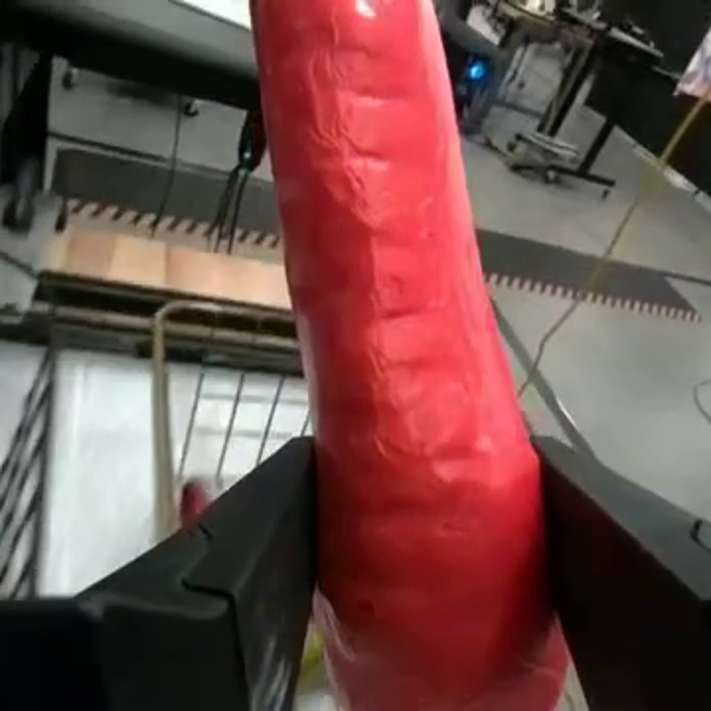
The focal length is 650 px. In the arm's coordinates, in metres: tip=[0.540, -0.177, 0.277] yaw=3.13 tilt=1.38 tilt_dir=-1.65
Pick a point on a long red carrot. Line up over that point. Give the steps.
Long red carrot: pixel (403, 376)
Where the gripper would land: (420, 469)
Offset right in the picture ≈ -0.012 m
Offset up in the picture ≈ -0.006 m, after correcting for the viewing angle (in raw pixels, the point is above the landing spot)
Picture right, in the arm's axes = (cos(yaw), sin(yaw)) = (cos(3.13), sin(3.13)) = (-1.000, 0.012)
Picture up, in the arm's axes = (-sin(yaw), cos(yaw)) = (-0.012, -1.000)
Move = offset right · picture right + offset up · picture up = -0.012 · (-1.000, 0.012) + (-0.006) · (-0.012, -1.000) = (0.012, 0.006) m
Goal = tip + move = (0.540, -0.177) + (0.012, 0.006) = (0.552, -0.171) m
Length of the move = √(0.012² + 0.006²) = 0.013 m
Lined up before moving (within 0.02 m)? 0.013 < 0.02, so yes
